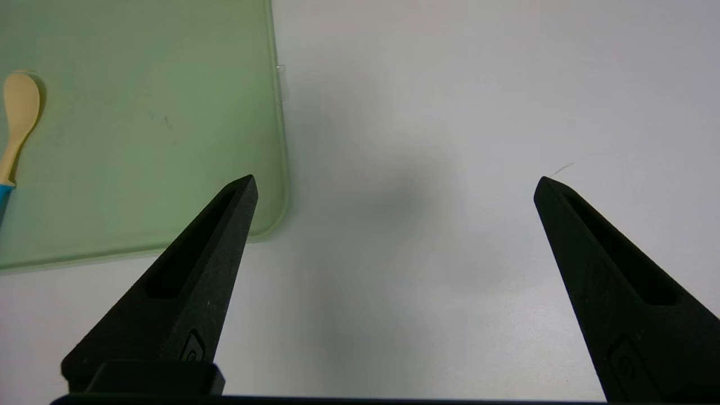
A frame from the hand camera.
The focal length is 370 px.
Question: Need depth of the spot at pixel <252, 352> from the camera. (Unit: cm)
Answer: 29.2

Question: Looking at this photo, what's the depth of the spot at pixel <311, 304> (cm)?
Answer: 28.6

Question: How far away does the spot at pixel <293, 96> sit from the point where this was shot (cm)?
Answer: 29.8

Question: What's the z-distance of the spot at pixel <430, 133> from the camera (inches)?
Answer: 10.9

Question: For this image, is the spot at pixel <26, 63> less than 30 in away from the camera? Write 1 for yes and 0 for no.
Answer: 1

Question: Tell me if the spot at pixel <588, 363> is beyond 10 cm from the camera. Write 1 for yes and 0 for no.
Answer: 1

